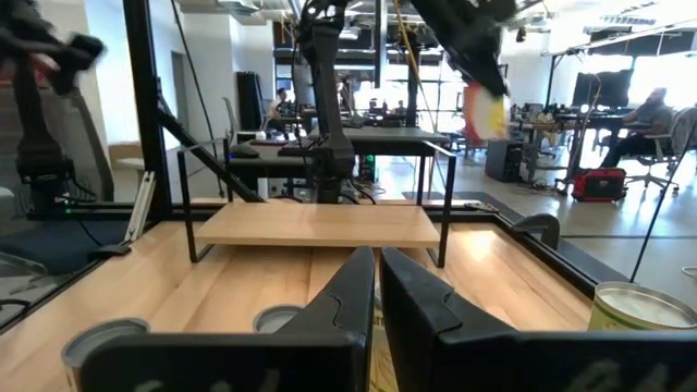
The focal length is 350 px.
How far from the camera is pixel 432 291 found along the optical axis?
7.4 centimetres

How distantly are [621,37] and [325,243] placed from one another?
211.71 inches

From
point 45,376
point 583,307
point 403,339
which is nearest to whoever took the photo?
point 403,339

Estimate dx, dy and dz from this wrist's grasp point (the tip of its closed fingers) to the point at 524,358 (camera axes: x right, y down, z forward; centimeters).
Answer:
(0.8, -0.2, -7.4)

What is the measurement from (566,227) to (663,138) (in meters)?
1.90

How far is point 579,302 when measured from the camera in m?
0.47

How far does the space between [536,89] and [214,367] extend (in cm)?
548.2

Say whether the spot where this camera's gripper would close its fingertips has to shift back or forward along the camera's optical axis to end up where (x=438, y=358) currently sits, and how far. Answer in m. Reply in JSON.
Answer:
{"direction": "back", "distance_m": 0.052}

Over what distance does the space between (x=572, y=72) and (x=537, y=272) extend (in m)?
5.04

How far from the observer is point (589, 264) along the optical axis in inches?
97.72

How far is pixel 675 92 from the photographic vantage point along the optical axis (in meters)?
3.93

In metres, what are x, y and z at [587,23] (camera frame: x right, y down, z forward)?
(3.070, -2.226, 4.429)

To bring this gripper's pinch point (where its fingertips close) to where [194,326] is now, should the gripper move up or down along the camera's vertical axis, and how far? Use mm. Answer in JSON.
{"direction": "down", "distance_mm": 130}

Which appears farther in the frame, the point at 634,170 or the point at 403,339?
the point at 634,170

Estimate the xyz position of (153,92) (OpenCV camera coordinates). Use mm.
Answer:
(-371, -207, 677)

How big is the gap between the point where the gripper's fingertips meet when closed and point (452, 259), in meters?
0.52

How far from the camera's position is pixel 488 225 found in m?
0.76

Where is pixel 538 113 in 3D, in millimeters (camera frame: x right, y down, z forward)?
(2442, -1078, 4435)

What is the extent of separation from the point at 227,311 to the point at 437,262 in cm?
32.8

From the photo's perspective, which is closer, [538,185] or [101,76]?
[101,76]

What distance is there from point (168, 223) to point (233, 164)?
16.00 inches

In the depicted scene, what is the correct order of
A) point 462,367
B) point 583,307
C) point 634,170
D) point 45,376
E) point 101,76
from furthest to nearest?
point 634,170 → point 101,76 → point 583,307 → point 45,376 → point 462,367

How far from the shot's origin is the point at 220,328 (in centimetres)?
40.5

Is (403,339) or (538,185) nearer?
(403,339)

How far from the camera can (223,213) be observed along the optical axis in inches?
26.05

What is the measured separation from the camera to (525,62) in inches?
180.53

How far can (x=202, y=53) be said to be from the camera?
4486mm
